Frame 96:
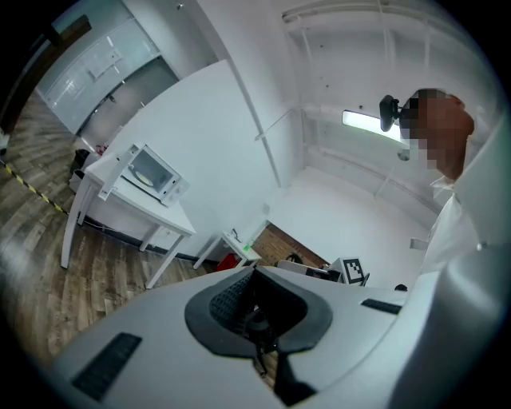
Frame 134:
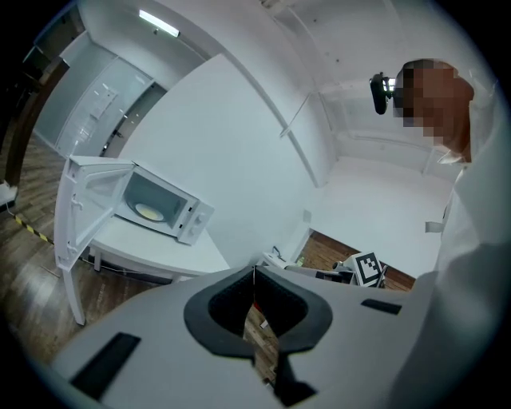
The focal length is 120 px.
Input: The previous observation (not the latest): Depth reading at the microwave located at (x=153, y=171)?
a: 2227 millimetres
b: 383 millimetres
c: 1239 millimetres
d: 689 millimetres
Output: d
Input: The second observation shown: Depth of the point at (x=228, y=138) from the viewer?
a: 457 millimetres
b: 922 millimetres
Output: b
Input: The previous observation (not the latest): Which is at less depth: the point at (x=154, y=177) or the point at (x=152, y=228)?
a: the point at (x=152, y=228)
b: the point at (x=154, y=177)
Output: b
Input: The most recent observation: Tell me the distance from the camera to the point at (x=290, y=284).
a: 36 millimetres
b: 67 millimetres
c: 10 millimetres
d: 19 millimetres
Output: b
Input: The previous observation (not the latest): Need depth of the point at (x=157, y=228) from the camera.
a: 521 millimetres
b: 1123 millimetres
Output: b
